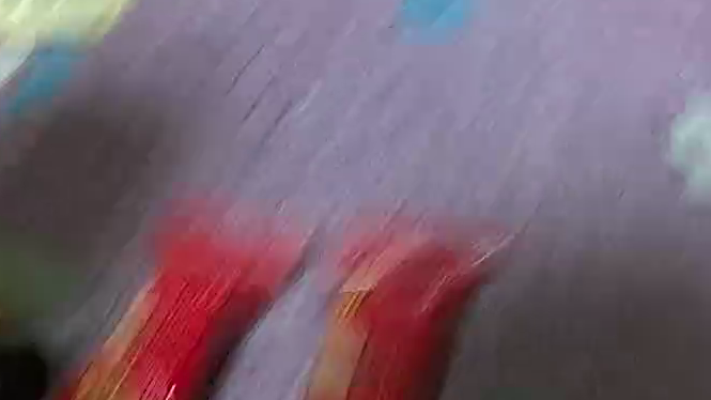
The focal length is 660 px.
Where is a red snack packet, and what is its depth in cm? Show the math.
Location: (217, 277)
Endpoints: (128, 308), (218, 367)
Apparent size = √((218 - 128)² + (367 - 308)²) = 108 px
Physical size ≈ 2.3 cm
Depth = focal length × physical size / apparent size = 660 × 2.3 / 108 = 14.1 cm
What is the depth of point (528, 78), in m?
0.158
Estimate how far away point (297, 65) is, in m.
0.180
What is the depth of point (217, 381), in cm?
14.4
